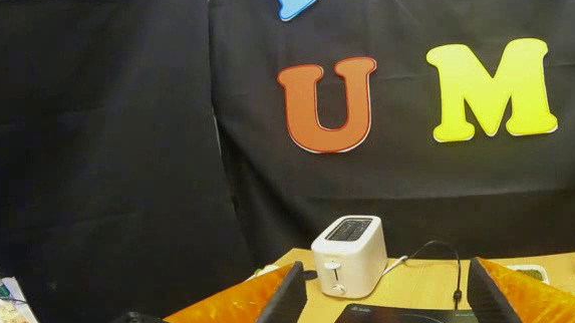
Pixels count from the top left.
Check whether pixel (359, 308) lies at a greater depth than pixel (318, 48).
Answer:
No.
Check whether pixel (330, 296) lies at a greater depth than pixel (376, 184).
Answer:
No.
Check whether pixel (265, 116) lies at a greater depth than pixel (377, 113).
Answer:
Yes.
